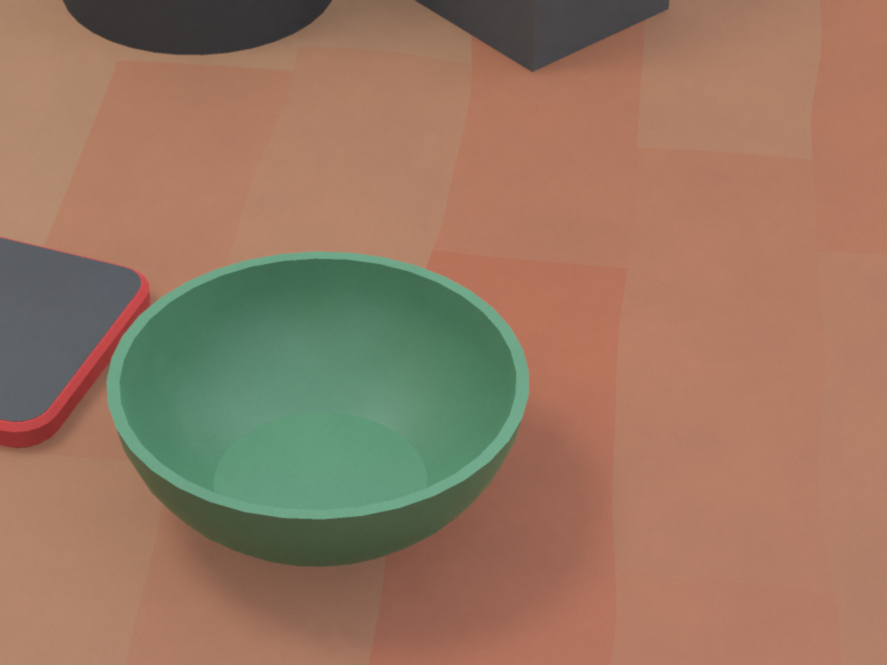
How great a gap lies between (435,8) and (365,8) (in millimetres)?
23

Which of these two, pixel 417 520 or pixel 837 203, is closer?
pixel 417 520

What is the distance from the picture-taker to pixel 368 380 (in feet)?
2.04

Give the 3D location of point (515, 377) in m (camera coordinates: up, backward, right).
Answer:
(-0.011, -0.581, 0.017)

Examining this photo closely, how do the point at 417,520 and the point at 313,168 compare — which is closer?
the point at 417,520

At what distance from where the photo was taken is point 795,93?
0.75 meters

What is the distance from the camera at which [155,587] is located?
57.6 cm

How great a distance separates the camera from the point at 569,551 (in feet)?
1.93

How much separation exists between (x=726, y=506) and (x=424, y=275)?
0.305ft

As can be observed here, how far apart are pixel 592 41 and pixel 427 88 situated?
57 mm

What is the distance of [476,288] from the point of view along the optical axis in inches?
26.30

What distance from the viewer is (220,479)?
600mm

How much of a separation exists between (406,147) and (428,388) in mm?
126

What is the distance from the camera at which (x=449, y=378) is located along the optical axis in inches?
24.04

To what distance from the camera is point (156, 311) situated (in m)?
0.60

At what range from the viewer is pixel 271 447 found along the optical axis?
609 millimetres

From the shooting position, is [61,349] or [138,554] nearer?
[138,554]

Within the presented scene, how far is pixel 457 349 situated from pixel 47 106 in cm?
18.8

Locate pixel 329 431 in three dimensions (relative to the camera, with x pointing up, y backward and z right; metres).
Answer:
(-0.025, -0.614, -0.028)

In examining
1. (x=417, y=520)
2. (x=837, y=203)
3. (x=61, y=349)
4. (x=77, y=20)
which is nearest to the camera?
(x=417, y=520)

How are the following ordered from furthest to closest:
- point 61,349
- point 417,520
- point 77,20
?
point 77,20
point 61,349
point 417,520

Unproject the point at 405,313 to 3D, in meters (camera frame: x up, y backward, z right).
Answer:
(0.005, -0.617, -0.009)

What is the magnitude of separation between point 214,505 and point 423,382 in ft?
0.29
